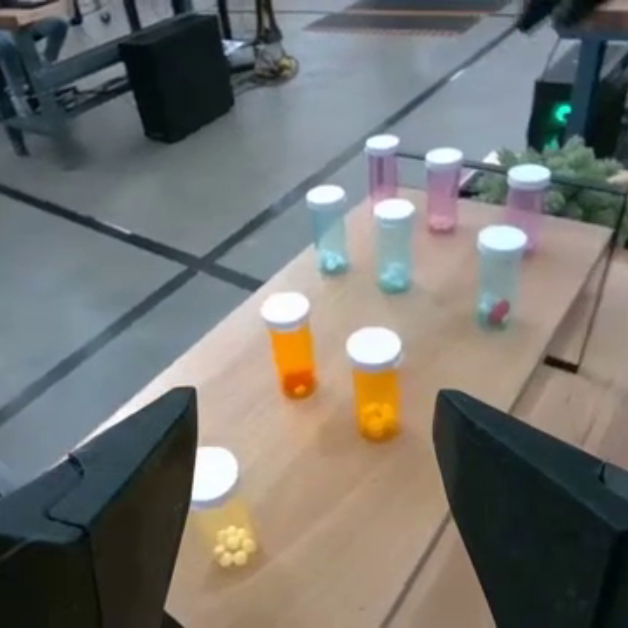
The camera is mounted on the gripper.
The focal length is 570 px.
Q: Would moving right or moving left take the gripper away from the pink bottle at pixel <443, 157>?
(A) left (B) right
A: A
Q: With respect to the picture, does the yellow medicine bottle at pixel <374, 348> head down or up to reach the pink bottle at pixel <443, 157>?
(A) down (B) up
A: B
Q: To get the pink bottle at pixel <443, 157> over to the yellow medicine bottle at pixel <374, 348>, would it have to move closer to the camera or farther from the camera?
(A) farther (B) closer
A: B
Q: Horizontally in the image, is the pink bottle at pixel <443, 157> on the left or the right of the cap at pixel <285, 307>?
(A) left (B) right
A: B
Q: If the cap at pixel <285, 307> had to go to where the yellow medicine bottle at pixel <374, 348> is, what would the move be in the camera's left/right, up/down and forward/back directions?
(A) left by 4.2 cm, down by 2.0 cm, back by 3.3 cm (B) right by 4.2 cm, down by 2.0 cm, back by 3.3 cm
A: B
